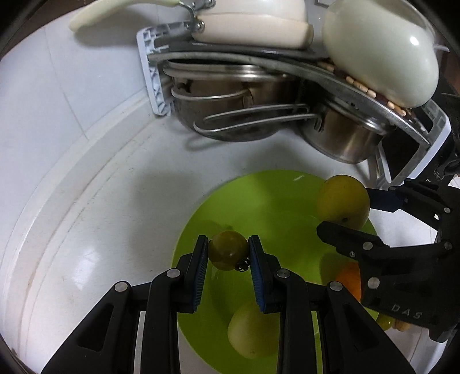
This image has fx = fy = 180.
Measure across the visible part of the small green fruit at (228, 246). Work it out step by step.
Real size ≈ 2.6 cm
Endpoints: (228, 270), (229, 229)
Size in the image = √((229 − 228)² + (270 − 229)²) = 41 px
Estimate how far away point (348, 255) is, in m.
0.09
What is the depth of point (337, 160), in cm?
23.4
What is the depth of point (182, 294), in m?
0.07
